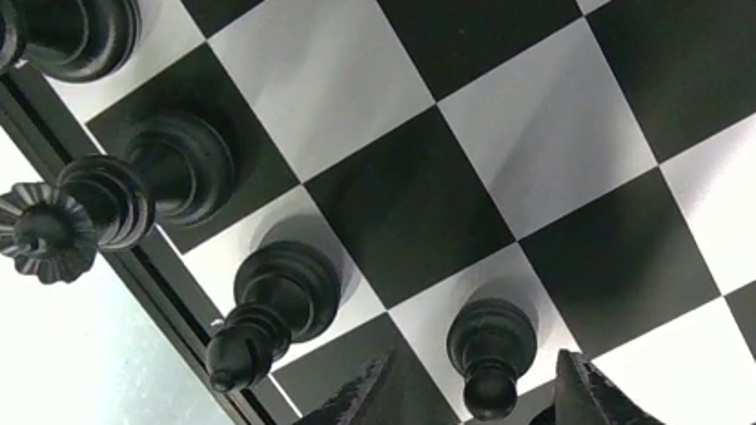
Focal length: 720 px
- the pawn at [490, 354] ahead of fingertips along the approach axis (millimetres): 6
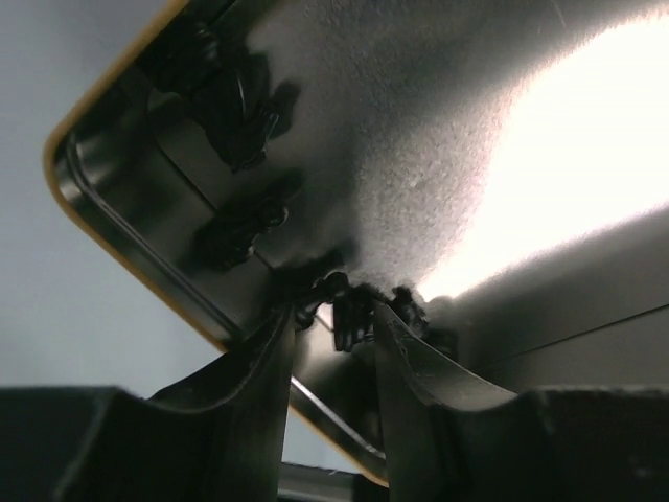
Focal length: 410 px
- the black chessman at [341, 303] ahead of fingertips along the approach axis (millimetres): 12
